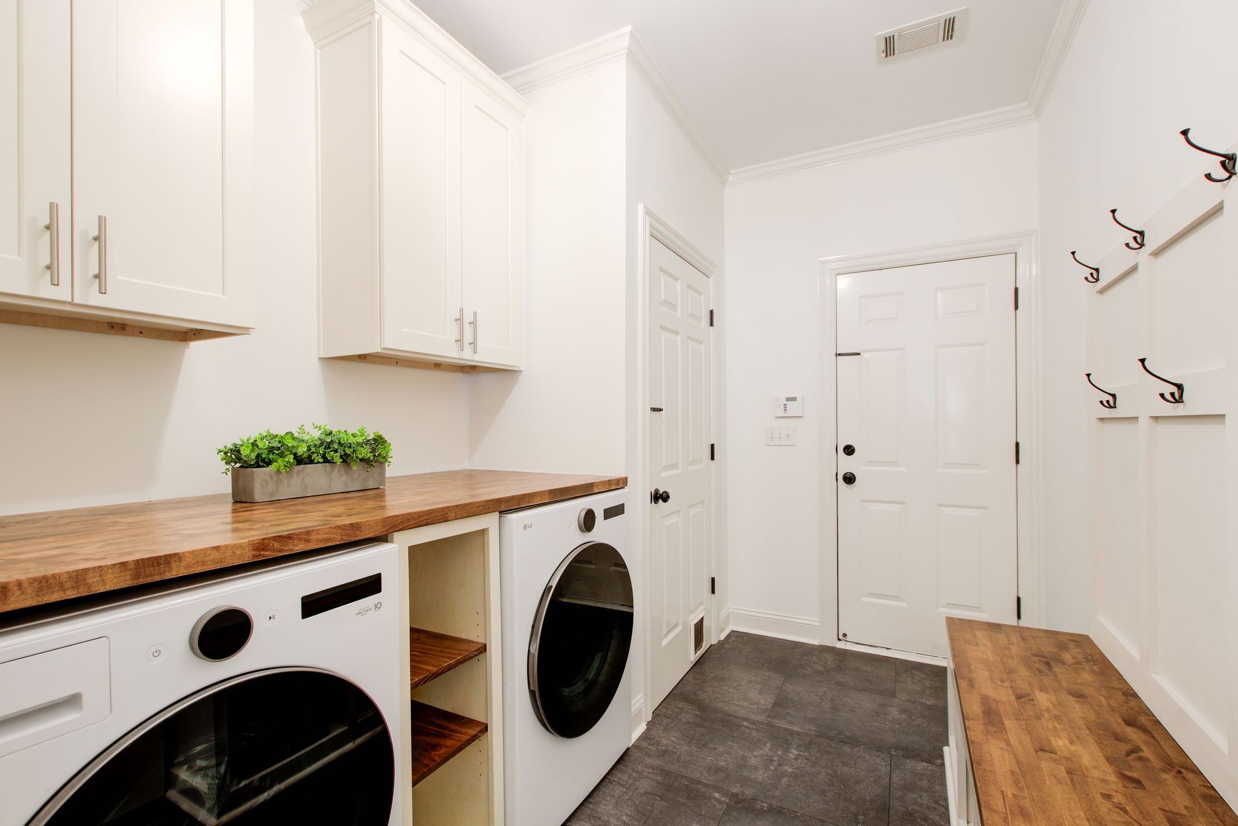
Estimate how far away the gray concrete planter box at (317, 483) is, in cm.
141.1
